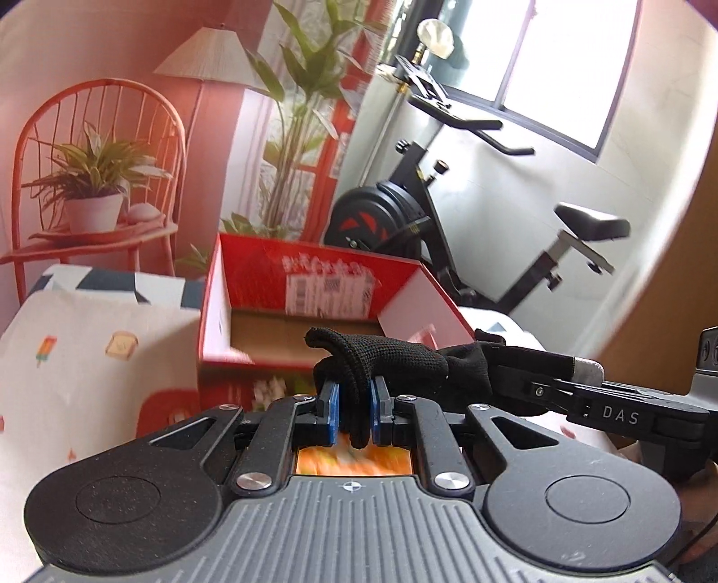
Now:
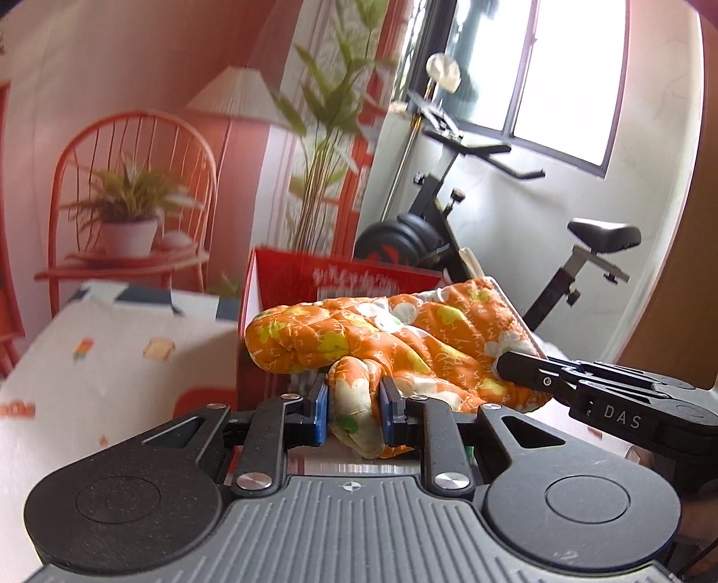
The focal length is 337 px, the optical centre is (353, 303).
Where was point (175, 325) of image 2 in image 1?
[138, 316]
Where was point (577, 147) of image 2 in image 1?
[571, 127]
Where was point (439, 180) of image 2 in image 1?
[422, 149]
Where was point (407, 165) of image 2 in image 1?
[390, 131]
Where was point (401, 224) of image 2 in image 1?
[380, 191]
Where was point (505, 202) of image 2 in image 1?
[490, 175]
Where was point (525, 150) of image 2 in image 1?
[516, 124]
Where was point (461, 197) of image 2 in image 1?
[445, 169]
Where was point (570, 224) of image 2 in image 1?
[557, 209]
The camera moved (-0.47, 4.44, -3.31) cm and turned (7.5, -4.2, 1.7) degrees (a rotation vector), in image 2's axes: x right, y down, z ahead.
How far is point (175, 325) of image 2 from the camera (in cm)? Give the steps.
In image 1: (138, 316)
Lens distortion: too large to triangulate
Estimated depth ≈ 43.8 cm
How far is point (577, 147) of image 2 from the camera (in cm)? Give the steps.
In image 1: (571, 127)
Lens distortion: too large to triangulate
Estimated depth ≈ 94.7 cm
